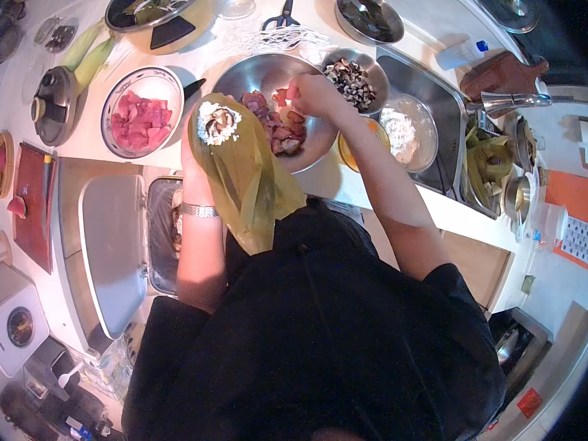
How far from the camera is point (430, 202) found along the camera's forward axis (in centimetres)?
60.2

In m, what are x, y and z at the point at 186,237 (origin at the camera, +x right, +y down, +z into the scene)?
(-0.153, 0.024, 0.297)

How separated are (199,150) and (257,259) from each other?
0.552 ft

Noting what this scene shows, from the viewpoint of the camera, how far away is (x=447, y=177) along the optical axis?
0.625 m

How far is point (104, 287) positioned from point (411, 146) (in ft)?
3.800

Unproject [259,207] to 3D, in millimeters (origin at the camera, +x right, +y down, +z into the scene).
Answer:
(-37, -14, 246)

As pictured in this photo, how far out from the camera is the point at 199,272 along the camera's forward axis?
0.300 m

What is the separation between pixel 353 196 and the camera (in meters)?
0.524

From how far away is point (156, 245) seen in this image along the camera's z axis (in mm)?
576

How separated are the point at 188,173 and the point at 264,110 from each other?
0.252 metres

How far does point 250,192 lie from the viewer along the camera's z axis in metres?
0.236

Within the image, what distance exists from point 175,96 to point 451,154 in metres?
0.841

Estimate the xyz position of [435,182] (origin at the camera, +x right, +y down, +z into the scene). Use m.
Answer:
(0.476, -0.125, 0.642)

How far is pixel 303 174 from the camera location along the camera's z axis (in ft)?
1.729

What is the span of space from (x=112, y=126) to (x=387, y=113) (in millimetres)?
867

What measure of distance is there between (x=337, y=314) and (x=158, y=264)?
55.6cm

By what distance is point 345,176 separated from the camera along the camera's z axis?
1.694ft

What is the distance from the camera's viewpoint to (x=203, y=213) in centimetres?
28.6
